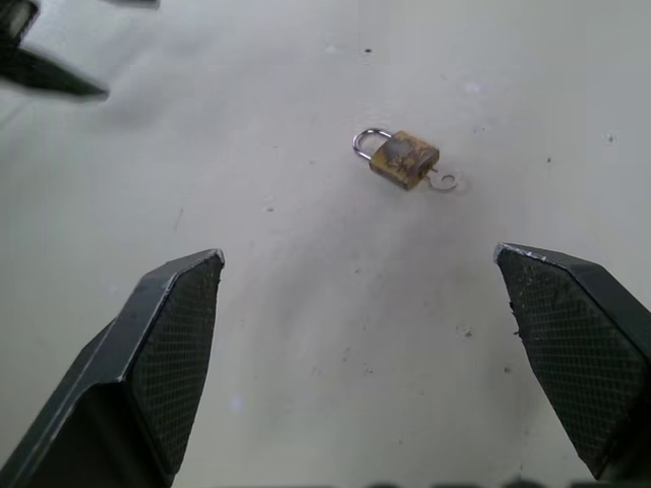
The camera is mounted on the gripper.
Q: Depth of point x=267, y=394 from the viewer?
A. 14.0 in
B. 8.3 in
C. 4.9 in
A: C
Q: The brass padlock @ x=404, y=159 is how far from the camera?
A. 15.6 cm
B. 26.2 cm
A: A
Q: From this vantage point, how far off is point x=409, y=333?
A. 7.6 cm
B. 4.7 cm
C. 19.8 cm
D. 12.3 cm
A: D
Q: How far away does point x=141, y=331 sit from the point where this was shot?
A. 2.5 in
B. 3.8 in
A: A
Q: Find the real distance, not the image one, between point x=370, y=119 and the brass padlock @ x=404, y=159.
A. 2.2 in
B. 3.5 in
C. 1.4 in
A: C
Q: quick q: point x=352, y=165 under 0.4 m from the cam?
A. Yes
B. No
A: A
